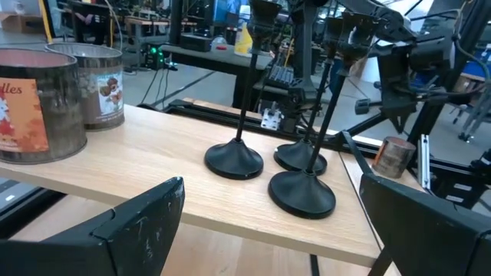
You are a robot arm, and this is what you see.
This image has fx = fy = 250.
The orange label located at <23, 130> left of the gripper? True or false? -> true
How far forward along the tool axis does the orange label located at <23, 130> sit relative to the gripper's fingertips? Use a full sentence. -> The approach-axis offset between the TCP and the orange label located at <23, 130> is 3.9in.
